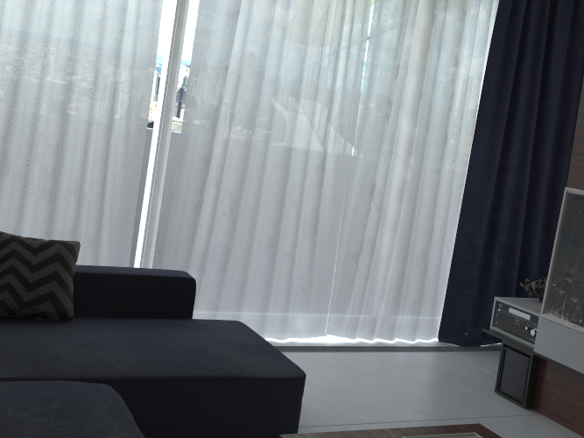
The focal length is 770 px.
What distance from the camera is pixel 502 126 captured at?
5228mm

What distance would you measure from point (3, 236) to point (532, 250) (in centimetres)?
363

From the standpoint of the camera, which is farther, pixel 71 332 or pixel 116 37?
pixel 116 37

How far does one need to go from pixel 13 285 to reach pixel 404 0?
113 inches

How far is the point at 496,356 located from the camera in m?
5.20

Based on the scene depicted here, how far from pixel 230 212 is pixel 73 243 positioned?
1.14 m

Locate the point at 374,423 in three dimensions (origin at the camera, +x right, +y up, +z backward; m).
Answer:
(0.39, -0.95, -3.67)

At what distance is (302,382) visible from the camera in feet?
10.8

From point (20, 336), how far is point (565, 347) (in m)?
2.58

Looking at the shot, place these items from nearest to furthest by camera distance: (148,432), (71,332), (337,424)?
(148,432), (71,332), (337,424)

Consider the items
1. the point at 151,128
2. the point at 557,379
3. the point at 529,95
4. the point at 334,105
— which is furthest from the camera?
the point at 529,95

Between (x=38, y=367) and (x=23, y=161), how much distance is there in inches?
60.9

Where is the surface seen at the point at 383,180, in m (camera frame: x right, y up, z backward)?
(0.59, 0.25, -4.96)

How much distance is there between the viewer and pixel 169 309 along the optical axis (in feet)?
12.7

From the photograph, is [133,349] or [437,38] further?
[437,38]

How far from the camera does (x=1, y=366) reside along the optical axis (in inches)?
112

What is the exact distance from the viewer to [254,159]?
4.59 m

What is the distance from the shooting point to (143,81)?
4273 millimetres

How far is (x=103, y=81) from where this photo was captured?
4211mm

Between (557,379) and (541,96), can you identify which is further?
(541,96)

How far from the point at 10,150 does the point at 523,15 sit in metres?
3.40

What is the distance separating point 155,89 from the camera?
4410 millimetres

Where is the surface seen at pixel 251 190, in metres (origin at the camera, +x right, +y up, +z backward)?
(-0.24, 0.17, -4.61)
